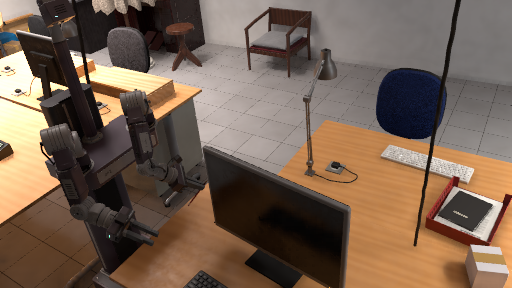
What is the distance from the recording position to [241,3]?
5330 mm

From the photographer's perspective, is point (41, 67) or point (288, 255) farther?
point (41, 67)

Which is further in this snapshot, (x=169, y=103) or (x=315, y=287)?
(x=169, y=103)

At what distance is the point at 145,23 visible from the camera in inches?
231.64

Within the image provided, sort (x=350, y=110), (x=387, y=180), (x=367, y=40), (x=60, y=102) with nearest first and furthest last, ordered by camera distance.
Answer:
1. (x=60, y=102)
2. (x=387, y=180)
3. (x=350, y=110)
4. (x=367, y=40)

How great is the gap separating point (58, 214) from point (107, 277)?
3.536ft

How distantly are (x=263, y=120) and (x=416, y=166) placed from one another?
207.7 cm

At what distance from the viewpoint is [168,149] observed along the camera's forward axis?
3.08 m

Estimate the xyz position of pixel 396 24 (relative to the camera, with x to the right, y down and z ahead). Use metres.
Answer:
(1.525, -1.297, 4.502)

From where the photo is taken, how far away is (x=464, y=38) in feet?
13.90

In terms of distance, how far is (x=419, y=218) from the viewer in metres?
1.53

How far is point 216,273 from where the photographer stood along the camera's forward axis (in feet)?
5.31

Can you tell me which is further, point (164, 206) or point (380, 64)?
point (380, 64)

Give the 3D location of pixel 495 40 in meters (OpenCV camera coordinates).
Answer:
(2.371, -1.025, 4.108)

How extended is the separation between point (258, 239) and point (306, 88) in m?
3.16

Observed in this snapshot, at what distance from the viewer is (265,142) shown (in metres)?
3.71

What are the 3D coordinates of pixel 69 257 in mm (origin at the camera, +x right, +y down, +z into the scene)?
(-1232, 750, 2742)

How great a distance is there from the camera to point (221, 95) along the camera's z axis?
453.8 centimetres

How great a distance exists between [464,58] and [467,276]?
3.43 metres

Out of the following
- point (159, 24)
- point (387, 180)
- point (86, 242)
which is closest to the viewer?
point (387, 180)

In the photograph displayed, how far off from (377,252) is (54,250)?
219.4cm

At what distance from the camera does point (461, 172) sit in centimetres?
205.4

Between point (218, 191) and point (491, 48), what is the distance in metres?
3.77
